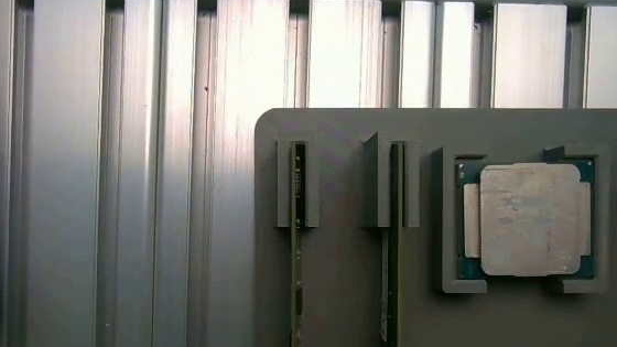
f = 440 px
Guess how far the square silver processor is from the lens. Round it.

The camera is separated from the square silver processor by 6 inches.

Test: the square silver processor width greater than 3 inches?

nope

